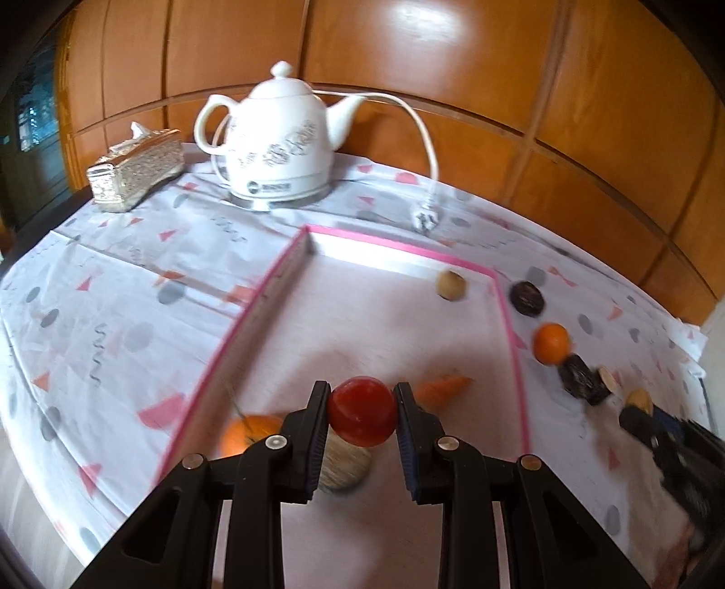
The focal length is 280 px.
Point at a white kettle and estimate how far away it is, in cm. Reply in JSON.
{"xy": [276, 150], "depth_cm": 27.2}
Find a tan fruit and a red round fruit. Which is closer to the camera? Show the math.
Tan fruit: pixel (450, 284), depth: about 23.3 cm
Red round fruit: pixel (361, 410), depth: about 10.1 cm
Depths: 10.1 < 23.3
Answer: red round fruit
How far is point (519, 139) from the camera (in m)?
0.320
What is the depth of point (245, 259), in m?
0.251
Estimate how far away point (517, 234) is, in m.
0.380
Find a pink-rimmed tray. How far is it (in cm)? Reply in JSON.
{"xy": [398, 247], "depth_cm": 24.9}
